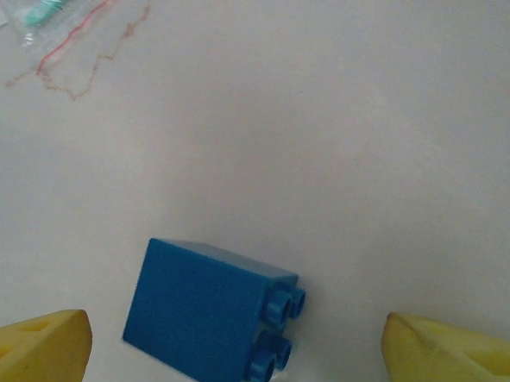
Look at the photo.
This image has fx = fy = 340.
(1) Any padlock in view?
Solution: No.
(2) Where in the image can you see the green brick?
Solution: I can't find the green brick in this picture.
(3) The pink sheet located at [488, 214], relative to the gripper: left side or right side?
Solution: No pink sheet in view, so I can't say.
